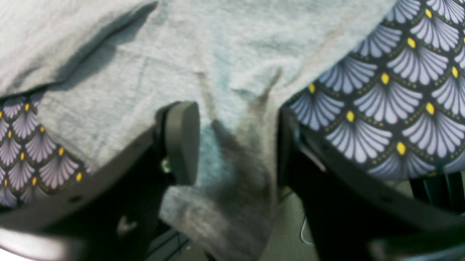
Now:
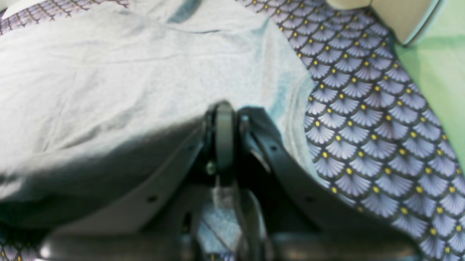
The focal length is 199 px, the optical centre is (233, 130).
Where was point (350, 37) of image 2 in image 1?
out of view
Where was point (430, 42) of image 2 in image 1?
out of view
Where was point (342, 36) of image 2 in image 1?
out of view
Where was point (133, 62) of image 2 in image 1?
out of view
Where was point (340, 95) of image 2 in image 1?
out of view
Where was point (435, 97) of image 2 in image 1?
out of view
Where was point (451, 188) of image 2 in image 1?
out of view
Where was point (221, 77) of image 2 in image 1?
out of view
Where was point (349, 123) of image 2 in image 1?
out of view
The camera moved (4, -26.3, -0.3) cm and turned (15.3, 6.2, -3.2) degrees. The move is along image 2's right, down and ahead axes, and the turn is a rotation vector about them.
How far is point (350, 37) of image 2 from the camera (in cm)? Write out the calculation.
Match in image 1: out of view, so can't triangulate
Estimated depth ≈ 30.2 cm
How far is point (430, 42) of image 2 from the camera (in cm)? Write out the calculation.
Match in image 1: out of view, so can't triangulate
Estimated depth ≈ 30.0 cm
